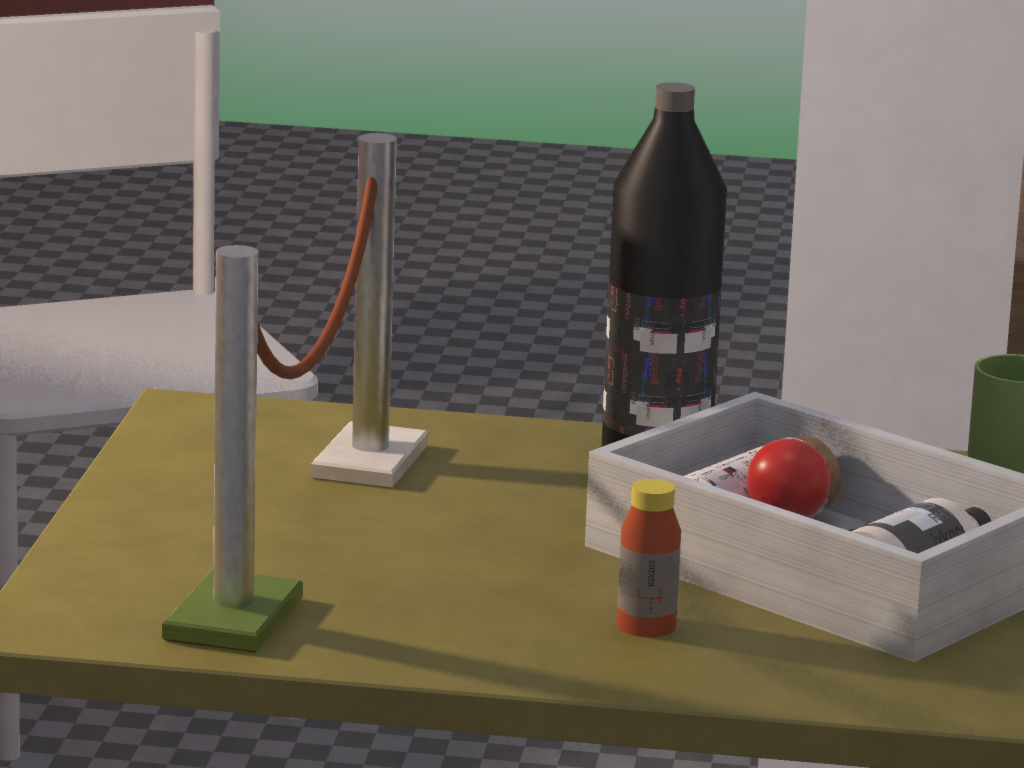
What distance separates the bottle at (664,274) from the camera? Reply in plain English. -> In camera coordinates, the bottle at (664,274) has a depth of 2.66 m.
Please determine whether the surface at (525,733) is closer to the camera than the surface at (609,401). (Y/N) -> Y.
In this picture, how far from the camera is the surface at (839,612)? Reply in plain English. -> Relative to the camera, the surface at (839,612) sits at a depth of 2.44 m.
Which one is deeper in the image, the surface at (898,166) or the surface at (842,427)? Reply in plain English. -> Of the surface at (842,427) and the surface at (898,166), the one with the larger depth is the surface at (898,166).
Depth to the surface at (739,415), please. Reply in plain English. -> The z-distance from the camera to the surface at (739,415) is 2.69 m.
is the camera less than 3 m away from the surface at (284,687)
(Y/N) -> Y.
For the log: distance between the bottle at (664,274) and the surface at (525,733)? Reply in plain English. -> The estimated distance from the surface at (525,733) to the bottle at (664,274) is 0.47 m.
